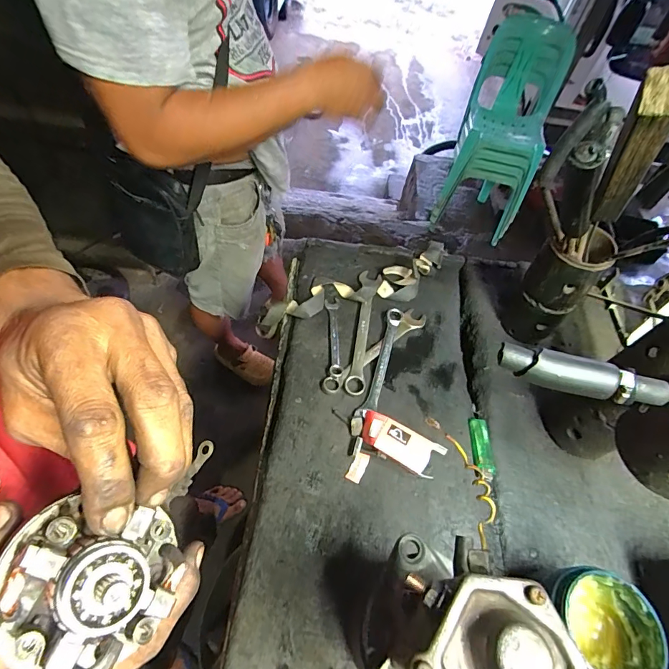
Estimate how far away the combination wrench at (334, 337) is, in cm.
60.4
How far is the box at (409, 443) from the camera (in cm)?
49.9
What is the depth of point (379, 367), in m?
0.57
